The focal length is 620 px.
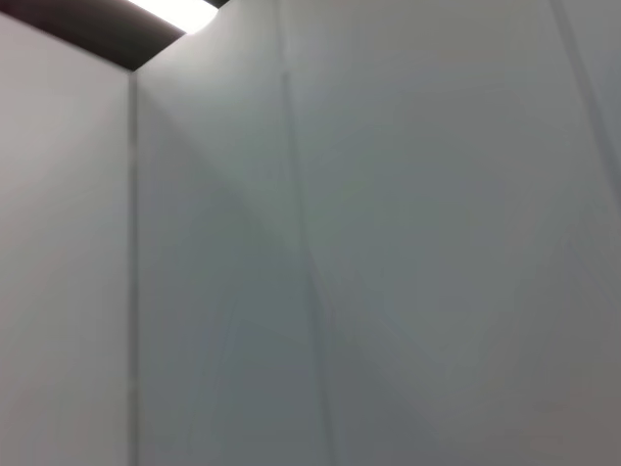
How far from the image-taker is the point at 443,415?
0.652m

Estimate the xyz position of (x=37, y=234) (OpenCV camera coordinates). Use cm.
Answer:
(-43.2, 0.2, 99.0)

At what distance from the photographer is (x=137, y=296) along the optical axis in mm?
1083

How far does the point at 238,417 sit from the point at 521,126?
1.754 ft

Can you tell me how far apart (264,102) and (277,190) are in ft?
0.508

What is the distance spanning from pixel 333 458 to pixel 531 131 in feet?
1.432

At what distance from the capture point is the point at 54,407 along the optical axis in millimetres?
926

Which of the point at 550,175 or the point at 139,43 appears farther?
the point at 139,43

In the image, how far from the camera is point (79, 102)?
1.123 metres

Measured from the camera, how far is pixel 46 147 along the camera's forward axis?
1.047m

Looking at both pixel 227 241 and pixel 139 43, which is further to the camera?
pixel 139 43

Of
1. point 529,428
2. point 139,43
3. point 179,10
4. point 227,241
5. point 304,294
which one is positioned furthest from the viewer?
point 139,43

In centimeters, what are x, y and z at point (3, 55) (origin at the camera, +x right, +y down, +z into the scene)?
(-51.1, -29.5, 104.3)

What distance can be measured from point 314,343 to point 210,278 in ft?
0.797

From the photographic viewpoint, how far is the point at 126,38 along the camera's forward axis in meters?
2.443

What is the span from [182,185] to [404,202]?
1.543 ft

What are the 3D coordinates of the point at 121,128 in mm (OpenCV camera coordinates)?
(-356, -197, 1171)

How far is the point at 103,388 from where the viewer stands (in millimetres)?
988

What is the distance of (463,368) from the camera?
647 mm

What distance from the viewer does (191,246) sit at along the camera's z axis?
40.03 inches

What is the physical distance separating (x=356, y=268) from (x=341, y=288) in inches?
1.35

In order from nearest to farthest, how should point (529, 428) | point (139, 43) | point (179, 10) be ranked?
point (529, 428) < point (179, 10) < point (139, 43)
